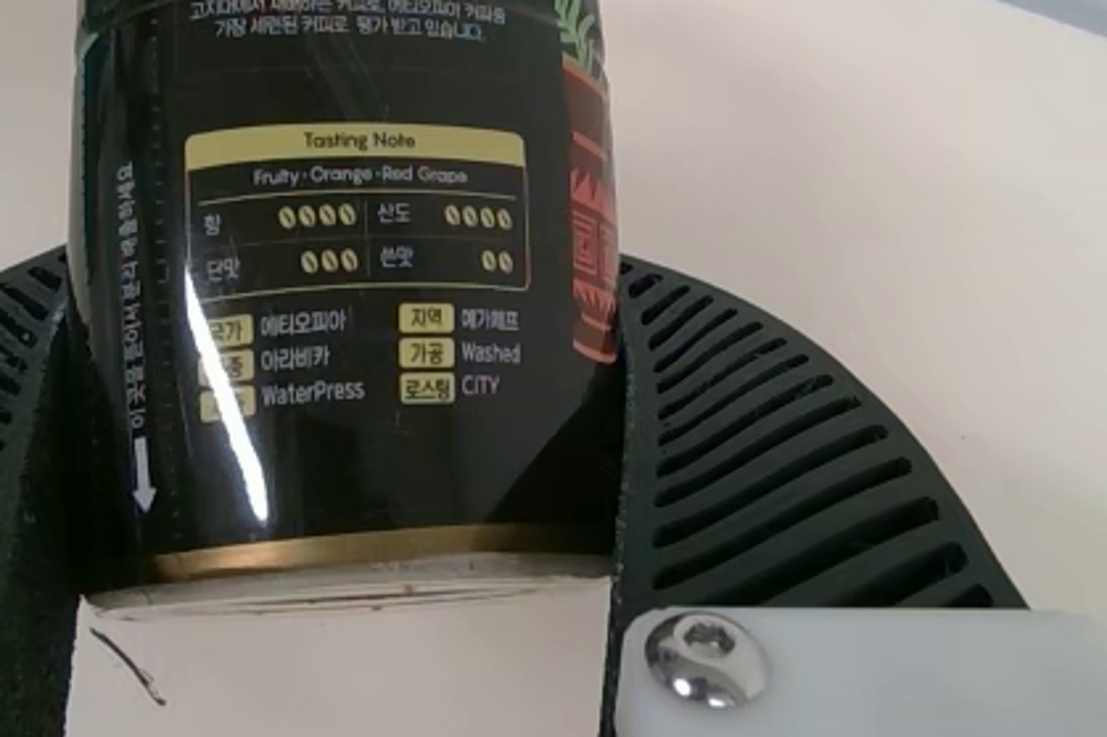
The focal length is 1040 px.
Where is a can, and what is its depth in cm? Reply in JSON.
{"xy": [344, 246], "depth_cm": 9.4}
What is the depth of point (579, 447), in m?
0.098
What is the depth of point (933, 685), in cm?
6.2
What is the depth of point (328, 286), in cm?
9.3
